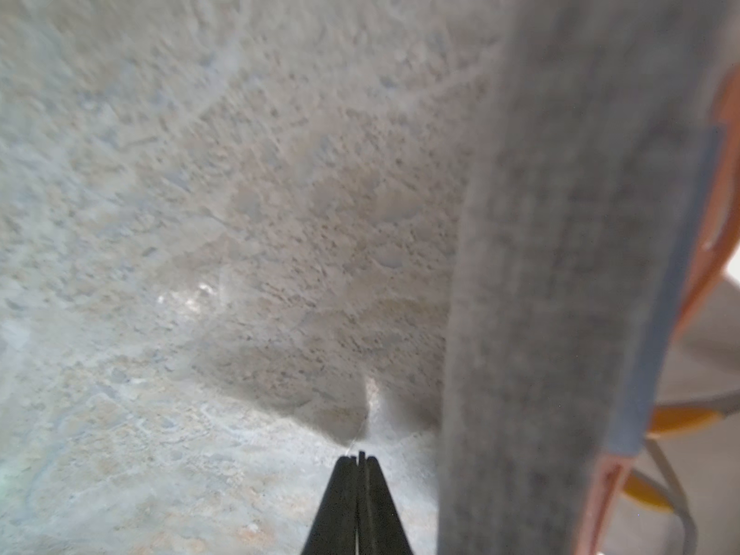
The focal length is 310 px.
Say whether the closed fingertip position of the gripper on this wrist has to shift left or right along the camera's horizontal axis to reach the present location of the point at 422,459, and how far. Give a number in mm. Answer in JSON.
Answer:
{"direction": "right", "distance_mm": 21}

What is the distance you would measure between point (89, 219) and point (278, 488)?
0.305ft

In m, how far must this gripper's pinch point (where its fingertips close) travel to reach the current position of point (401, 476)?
0.02

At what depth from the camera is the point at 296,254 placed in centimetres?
7.5

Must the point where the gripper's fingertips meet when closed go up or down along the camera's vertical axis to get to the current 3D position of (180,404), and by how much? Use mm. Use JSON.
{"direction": "up", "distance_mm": 20}

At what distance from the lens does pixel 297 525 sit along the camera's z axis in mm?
111

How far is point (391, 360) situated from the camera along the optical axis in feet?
0.29

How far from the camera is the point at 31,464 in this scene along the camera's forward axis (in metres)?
0.09

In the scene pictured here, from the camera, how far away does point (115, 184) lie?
65 millimetres

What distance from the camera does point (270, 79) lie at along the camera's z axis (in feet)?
0.20

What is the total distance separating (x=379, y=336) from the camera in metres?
0.09

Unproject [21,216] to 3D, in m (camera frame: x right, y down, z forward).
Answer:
(-0.075, -0.012, 0.065)

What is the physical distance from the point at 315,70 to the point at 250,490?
0.12 meters

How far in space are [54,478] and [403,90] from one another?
14.4 centimetres

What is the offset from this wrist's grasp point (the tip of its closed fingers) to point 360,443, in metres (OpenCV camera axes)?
(0.000, -0.003, 0.007)

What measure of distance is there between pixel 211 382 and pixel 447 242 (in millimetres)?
74

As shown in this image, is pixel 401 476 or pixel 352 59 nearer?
pixel 352 59

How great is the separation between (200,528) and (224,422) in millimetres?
49

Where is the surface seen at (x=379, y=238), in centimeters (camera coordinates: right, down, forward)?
(0.2, -0.8, 7.6)

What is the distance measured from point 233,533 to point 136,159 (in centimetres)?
12.0

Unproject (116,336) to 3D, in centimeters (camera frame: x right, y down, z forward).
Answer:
(-6.5, 1.4, 7.7)

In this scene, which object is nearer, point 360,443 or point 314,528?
point 314,528

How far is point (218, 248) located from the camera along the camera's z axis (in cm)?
7.2

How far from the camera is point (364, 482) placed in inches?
3.05
